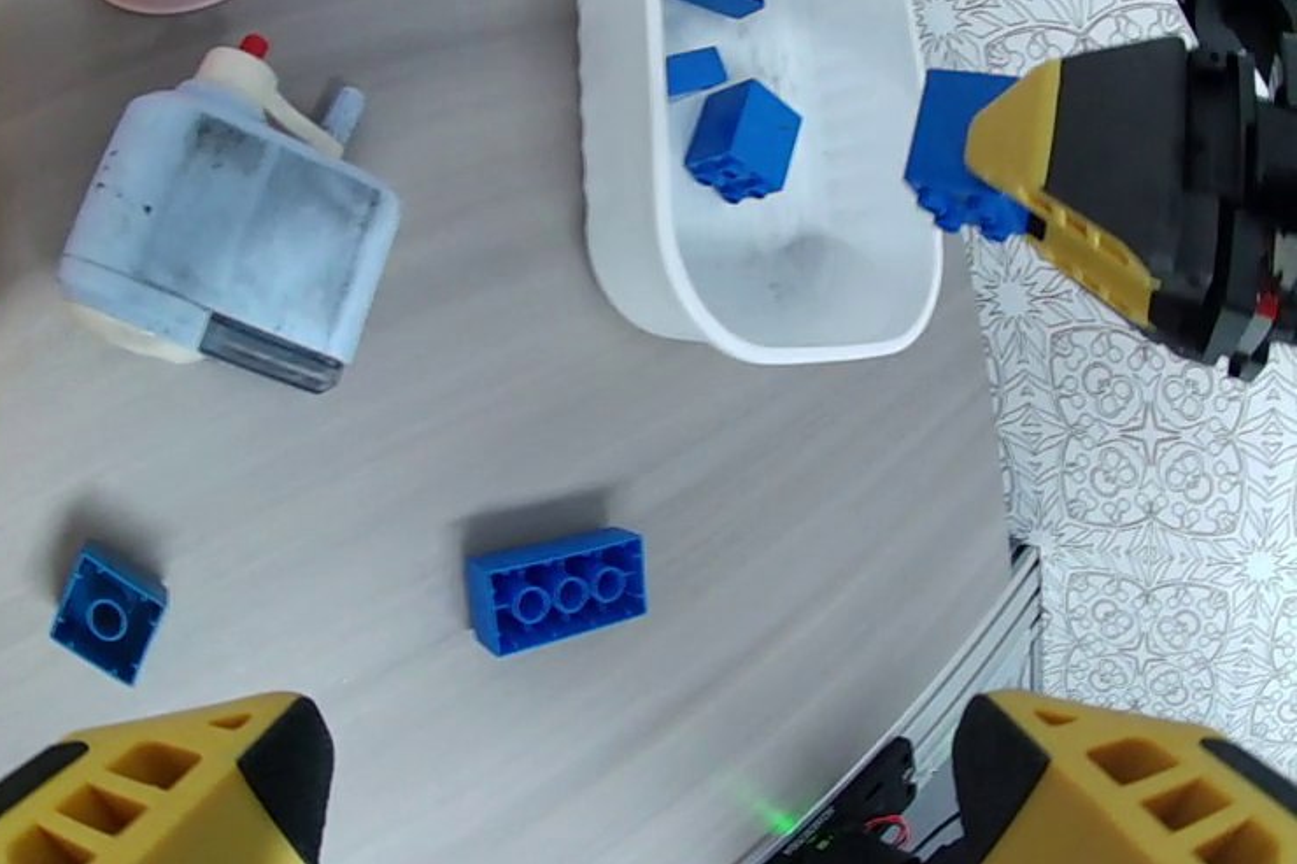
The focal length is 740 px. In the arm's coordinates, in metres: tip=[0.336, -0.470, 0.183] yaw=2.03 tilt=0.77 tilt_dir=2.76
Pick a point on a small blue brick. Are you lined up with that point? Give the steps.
Small blue brick: pixel (549, 593)
Going straight down, the gripper lands at: (324, 550)
Error right in the picture ~ 0.074 m
Error up in the picture ~ -0.018 m
Picture right, in the arm's axes = (cos(yaw), sin(yaw)) = (cos(2.03), sin(2.03)) = (-0.443, 0.896)
Picture up, in the arm's axes = (-sin(yaw), cos(yaw)) = (-0.896, -0.443)
Move = error right * picture right + error up * picture up = 0.074 * (-0.443, 0.896) + (-0.018) * (-0.896, -0.443) = (-0.017, 0.074) m
Goal = tip + move = (0.336, -0.470) + (-0.017, 0.074) = (0.319, -0.396) m
Distance to move = sqrt((-0.017)**2 + 0.074**2) = 0.076 m
Lined up (within 0.02 m)? 0.076 >= 0.02, so no
